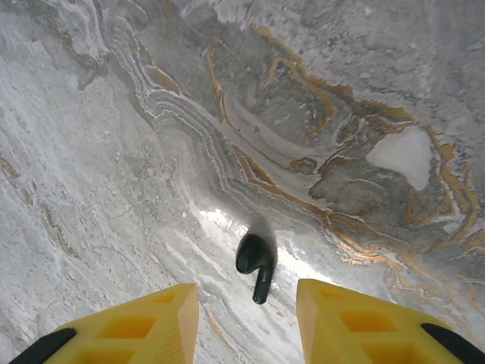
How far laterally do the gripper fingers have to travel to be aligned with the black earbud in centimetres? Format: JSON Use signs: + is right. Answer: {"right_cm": 0.3}
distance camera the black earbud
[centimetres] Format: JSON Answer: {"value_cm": 11.4}
